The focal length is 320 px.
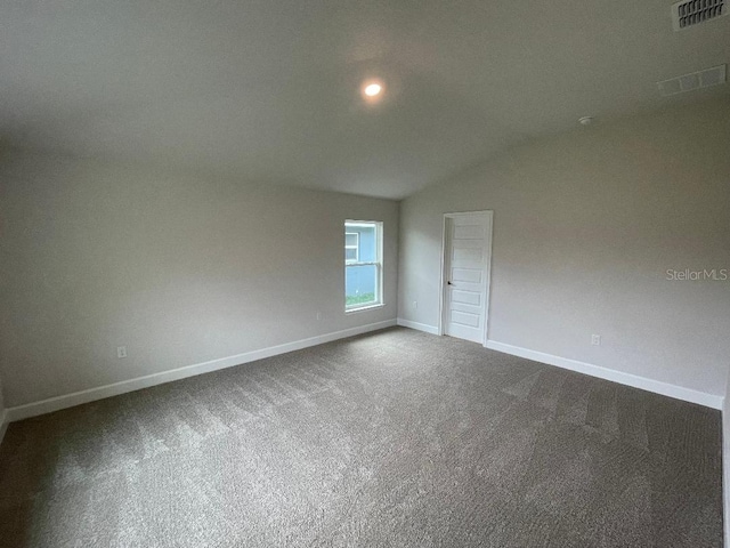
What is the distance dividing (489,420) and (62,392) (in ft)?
12.8

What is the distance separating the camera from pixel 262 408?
9.78ft

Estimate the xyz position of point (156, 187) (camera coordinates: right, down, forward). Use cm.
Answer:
(-215, -89, 331)

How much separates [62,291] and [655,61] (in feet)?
17.0

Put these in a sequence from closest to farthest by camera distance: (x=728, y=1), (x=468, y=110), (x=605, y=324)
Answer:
(x=728, y=1) → (x=468, y=110) → (x=605, y=324)

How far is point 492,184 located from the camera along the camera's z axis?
4500 millimetres

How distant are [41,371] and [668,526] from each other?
186 inches

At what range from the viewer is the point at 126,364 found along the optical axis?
3.28 meters

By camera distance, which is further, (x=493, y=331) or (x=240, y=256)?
(x=493, y=331)

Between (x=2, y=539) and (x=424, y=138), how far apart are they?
428 centimetres

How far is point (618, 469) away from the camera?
86.0 inches

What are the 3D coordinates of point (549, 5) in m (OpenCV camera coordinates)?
(1.06, -1.55, 1.85)

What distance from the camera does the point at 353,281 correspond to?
5422 millimetres

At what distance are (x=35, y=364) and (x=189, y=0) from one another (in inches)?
128

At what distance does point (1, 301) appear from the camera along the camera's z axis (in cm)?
267

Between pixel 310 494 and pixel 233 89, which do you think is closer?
pixel 310 494

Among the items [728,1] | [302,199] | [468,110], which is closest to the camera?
[728,1]

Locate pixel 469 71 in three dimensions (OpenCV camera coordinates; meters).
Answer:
(0.81, -1.57, 2.49)

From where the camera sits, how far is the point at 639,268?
340 cm

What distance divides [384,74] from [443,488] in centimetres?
294

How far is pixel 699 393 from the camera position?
10.2 feet

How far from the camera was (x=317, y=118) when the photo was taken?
2893 mm

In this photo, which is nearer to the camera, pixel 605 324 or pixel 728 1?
pixel 728 1
